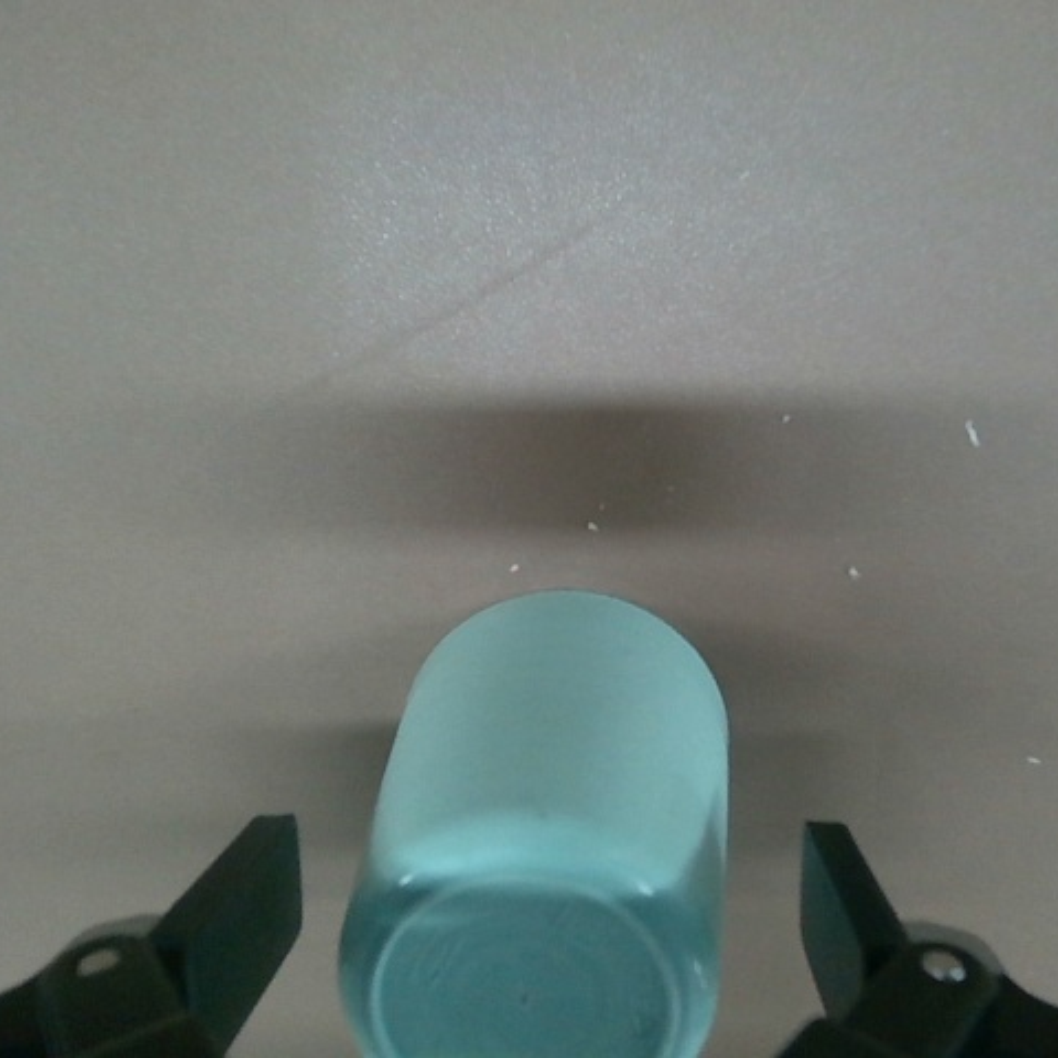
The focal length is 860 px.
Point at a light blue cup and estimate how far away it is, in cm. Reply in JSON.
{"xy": [534, 915], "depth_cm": 11.7}
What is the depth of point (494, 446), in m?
0.186
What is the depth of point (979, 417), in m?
0.183
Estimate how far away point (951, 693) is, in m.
0.197
